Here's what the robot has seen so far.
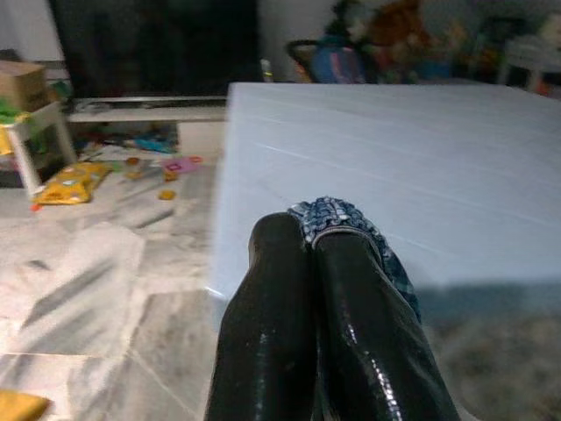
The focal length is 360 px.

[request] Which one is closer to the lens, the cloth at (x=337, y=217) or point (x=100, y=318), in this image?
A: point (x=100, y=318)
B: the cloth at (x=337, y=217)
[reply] B
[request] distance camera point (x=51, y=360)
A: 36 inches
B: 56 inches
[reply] A
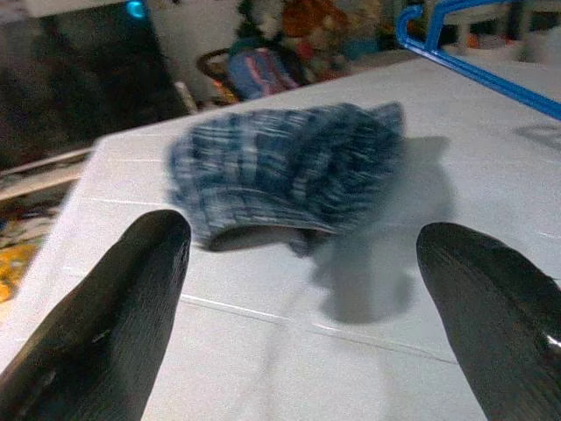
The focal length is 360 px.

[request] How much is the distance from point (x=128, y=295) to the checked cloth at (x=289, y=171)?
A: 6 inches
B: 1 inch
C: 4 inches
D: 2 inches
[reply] A
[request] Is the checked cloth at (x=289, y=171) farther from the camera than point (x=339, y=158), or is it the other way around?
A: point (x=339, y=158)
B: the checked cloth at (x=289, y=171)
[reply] A
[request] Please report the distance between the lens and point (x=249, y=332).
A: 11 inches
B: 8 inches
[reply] B
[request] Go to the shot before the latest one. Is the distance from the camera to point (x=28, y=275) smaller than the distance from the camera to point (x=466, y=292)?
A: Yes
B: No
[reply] B
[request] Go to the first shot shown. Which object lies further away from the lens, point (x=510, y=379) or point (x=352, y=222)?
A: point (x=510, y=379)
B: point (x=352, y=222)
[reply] A
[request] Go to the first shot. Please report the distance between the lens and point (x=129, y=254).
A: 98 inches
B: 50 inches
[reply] B
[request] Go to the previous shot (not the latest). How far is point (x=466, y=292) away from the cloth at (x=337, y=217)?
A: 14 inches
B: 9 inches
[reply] B
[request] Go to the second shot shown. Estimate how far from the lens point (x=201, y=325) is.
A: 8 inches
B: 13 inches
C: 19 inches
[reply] A
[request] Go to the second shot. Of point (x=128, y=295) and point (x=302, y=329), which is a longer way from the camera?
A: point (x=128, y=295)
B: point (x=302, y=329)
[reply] B
